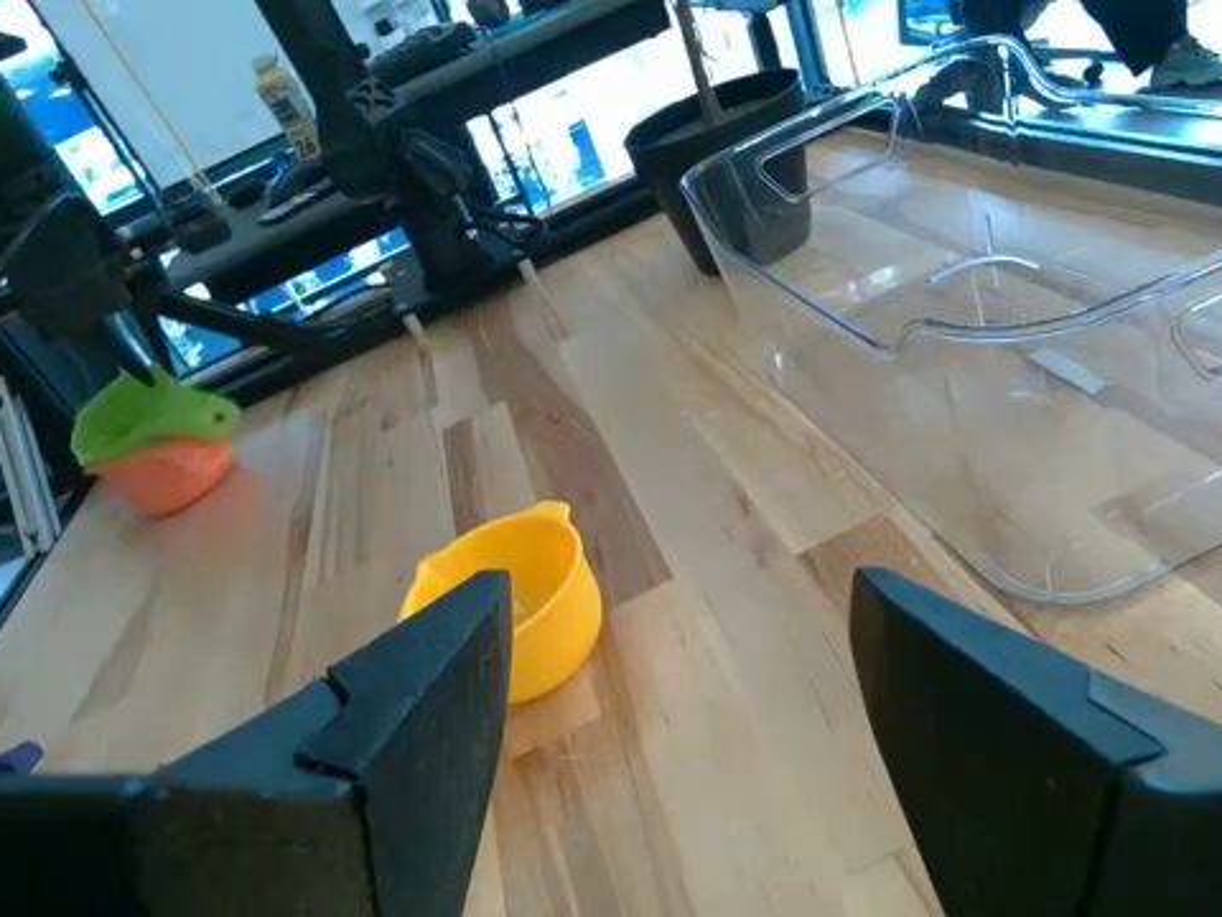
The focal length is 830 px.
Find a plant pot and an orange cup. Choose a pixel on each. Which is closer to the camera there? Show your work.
Plant pot: at (668, 149), depth ~ 50.3 cm
Orange cup: at (171, 472), depth ~ 56.2 cm
Comparison: 50.3 < 56.2
Answer: plant pot
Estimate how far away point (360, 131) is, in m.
0.630
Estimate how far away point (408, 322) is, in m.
0.700
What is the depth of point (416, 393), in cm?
59.4
